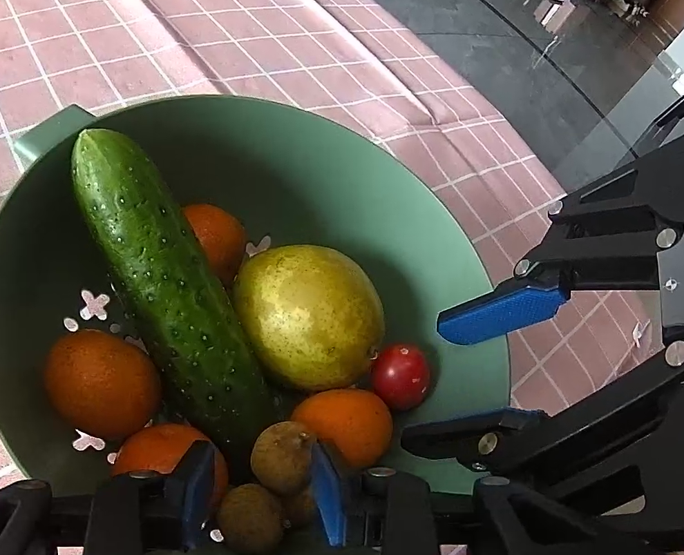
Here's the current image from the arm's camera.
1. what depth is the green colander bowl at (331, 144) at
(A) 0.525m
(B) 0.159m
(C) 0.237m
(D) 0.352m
C
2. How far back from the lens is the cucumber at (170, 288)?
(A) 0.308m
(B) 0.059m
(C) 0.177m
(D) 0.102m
C
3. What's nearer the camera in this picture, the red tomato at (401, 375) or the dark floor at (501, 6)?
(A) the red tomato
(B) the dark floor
A
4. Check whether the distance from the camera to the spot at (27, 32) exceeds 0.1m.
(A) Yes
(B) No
A
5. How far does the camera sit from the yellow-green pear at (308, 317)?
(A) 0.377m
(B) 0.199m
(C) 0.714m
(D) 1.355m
B
